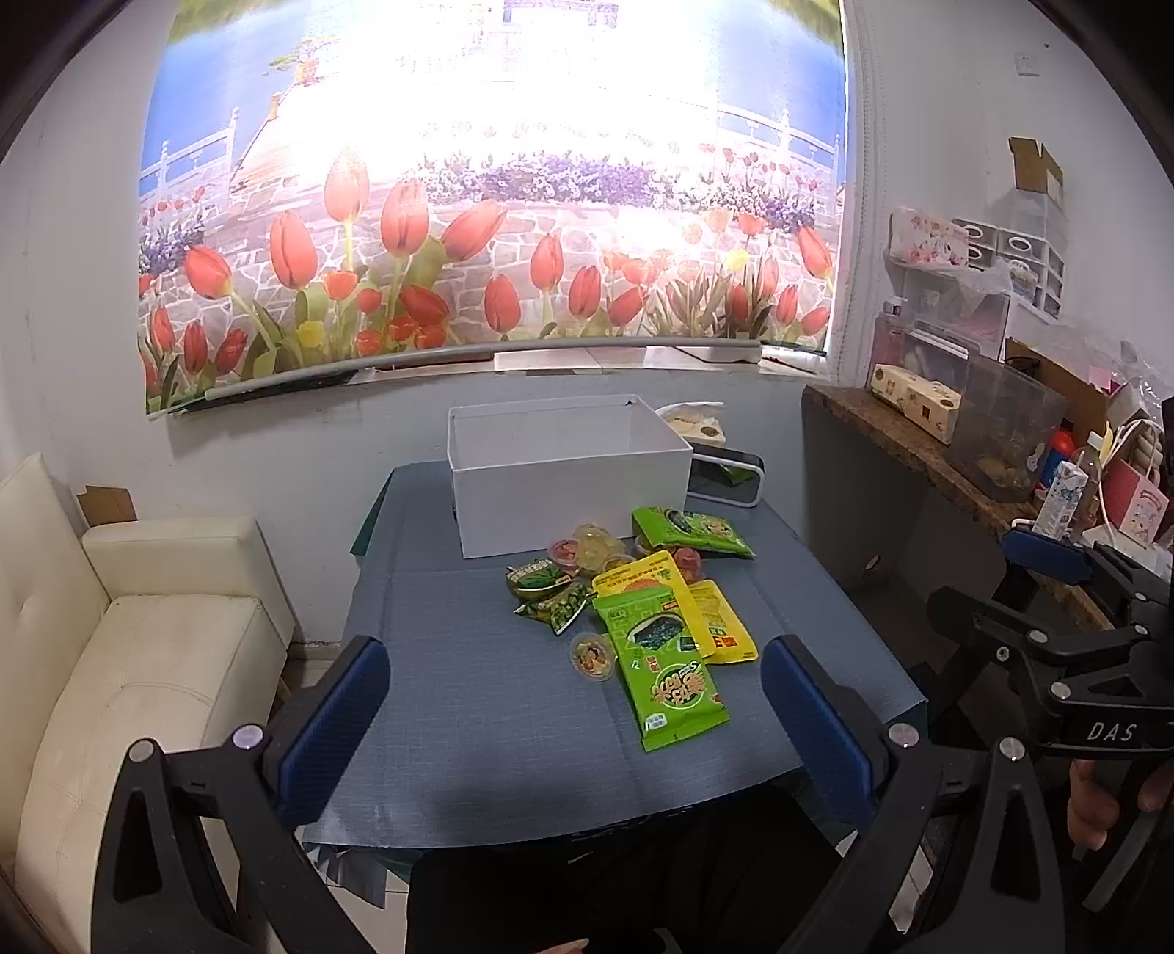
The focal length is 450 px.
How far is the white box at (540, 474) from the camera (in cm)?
53.3
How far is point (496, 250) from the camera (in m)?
0.644
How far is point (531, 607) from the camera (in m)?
0.456
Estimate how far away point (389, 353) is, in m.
0.686
